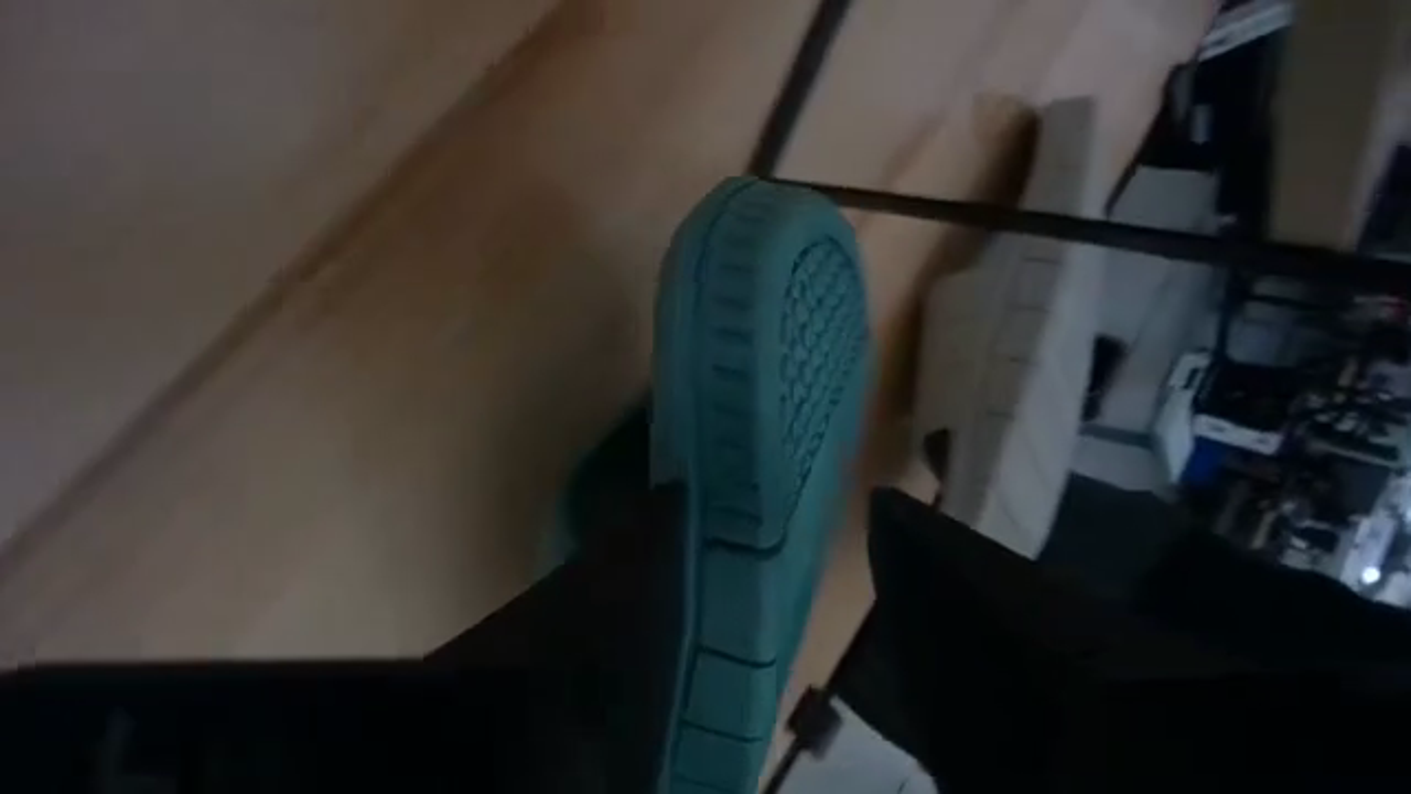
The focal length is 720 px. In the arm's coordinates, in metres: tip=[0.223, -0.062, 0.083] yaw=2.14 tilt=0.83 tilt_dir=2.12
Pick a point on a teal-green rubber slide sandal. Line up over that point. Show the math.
Teal-green rubber slide sandal: pixel (761, 356)
Going straight down, the gripper lands at: (776, 528)
Offset right in the image ≈ 0.001 m
Offset up in the image ≈ 0.026 m
Image right, in the arm's axes = (cos(yaw), sin(yaw)) = (cos(2.14), sin(2.14)) = (-0.539, 0.842)
Image up, in the arm's axes = (-sin(yaw), cos(yaw)) = (-0.842, -0.539)
Move = offset right × image right + offset up × image up = 0.001 × (-0.539, 0.842) + 0.026 × (-0.842, -0.539) = (-0.022, -0.013) m
New position = tip + move = (0.223, -0.062) + (-0.022, -0.013) = (0.201, -0.075) m
Distance to move = √((-0.022)² + (-0.013)²) = 0.026 m
Lined up already (within 0.02 m)? 0.026 ≥ 0.02, so no
